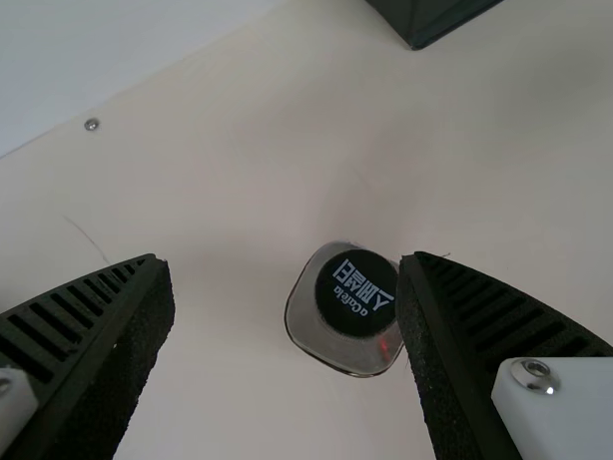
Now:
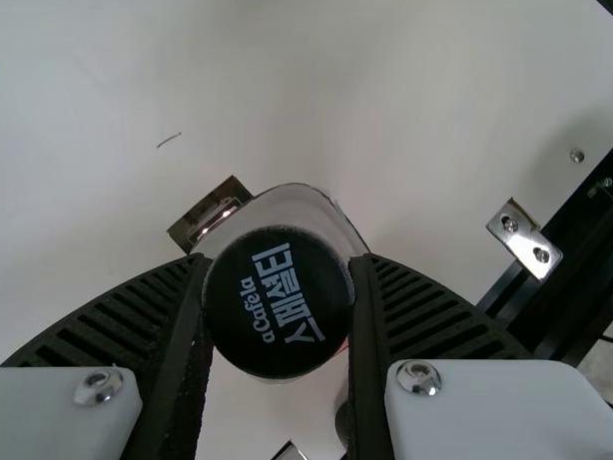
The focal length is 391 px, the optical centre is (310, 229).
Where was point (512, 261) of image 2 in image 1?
out of view
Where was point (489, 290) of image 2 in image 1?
out of view
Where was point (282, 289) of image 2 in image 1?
moved
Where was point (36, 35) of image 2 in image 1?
[328, 151]
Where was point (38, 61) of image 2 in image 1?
[327, 173]
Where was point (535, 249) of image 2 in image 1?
out of view
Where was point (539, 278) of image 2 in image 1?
out of view
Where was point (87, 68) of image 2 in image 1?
[368, 183]
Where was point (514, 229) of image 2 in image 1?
out of view
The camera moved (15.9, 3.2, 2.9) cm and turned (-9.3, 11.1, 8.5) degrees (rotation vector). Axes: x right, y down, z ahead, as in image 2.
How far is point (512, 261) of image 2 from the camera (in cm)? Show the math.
Match in image 1: out of view, so can't triangulate
Depth by eye ≈ 34.5 cm
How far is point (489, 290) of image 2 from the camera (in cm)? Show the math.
Match in image 1: out of view, so can't triangulate
Depth by eye ≈ 33.9 cm
